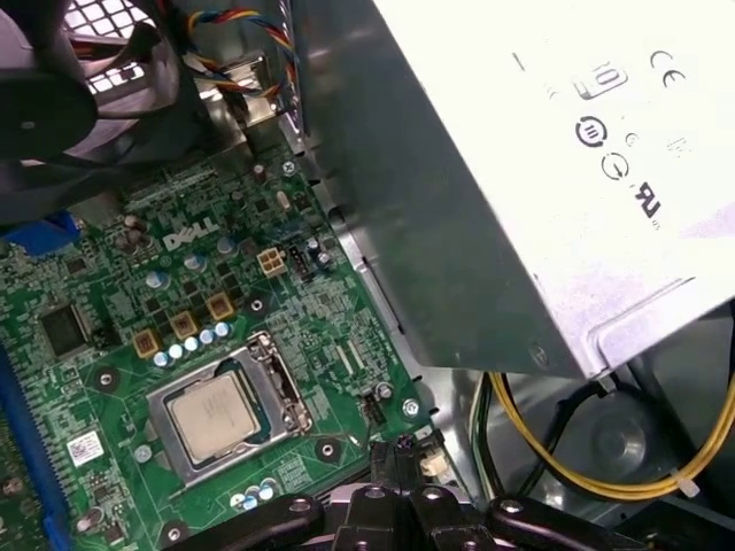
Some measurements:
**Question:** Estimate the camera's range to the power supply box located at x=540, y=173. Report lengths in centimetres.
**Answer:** 8.7 cm.

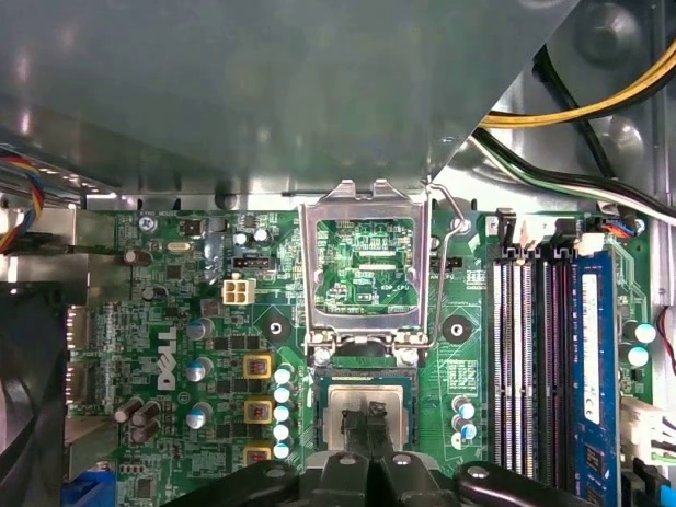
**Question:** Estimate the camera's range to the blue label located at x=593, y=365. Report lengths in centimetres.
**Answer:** 15.6 cm.

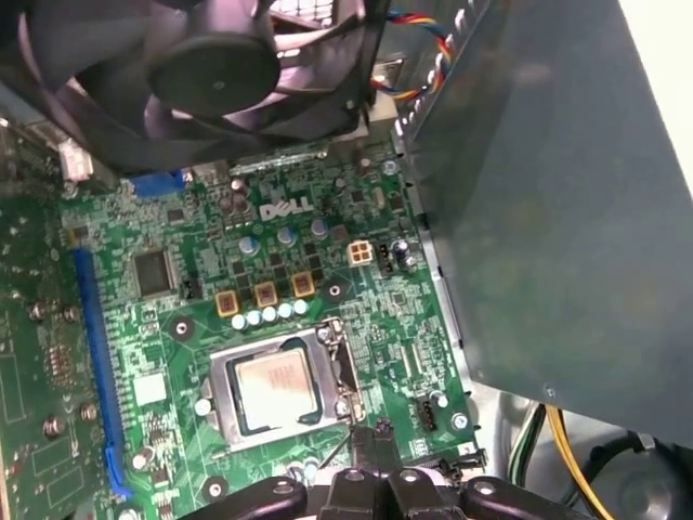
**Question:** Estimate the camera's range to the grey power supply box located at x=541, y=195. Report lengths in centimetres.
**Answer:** 12.8 cm.

